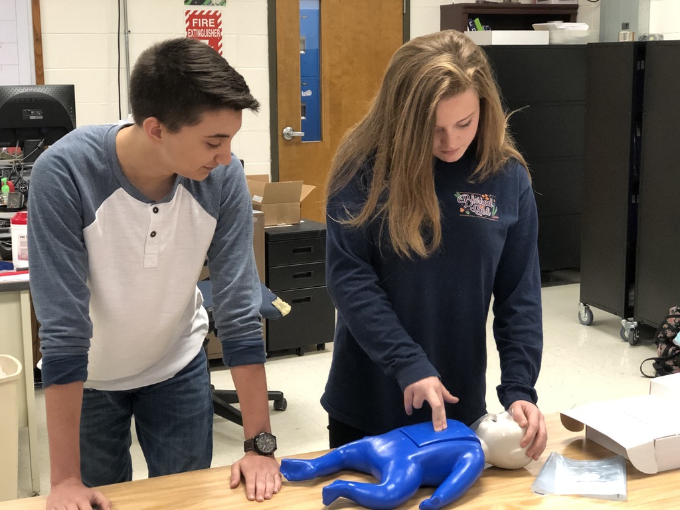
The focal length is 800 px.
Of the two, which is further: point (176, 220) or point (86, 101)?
point (86, 101)

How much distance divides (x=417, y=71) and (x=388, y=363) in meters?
0.49

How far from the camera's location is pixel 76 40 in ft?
14.7

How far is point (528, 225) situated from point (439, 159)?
209 millimetres

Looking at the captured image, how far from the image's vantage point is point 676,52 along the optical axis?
374cm

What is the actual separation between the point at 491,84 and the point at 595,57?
3.15 m

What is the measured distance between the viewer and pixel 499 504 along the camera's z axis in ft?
4.07

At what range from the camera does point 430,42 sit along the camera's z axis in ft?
4.50

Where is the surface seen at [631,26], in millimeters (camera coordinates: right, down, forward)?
(1867, -1467, 5117)

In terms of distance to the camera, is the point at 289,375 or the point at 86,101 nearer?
the point at 289,375

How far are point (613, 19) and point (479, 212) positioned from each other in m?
4.44

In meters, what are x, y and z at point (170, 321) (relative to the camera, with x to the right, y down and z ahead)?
(-0.30, 0.12, 1.44)

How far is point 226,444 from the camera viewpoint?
308 cm

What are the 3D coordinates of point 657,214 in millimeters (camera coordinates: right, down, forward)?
(1573, -199, 3951)

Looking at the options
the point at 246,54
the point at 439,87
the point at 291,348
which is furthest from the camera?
the point at 246,54

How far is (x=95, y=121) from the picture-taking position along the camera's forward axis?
4602 mm

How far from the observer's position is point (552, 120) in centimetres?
513

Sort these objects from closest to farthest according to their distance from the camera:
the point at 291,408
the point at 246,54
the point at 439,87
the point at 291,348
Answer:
the point at 439,87 < the point at 291,408 < the point at 291,348 < the point at 246,54

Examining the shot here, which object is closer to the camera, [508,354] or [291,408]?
[508,354]

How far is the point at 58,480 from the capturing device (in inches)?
49.3

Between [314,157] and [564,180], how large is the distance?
5.42 ft

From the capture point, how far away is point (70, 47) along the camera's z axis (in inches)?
176

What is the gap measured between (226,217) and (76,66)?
11.4ft
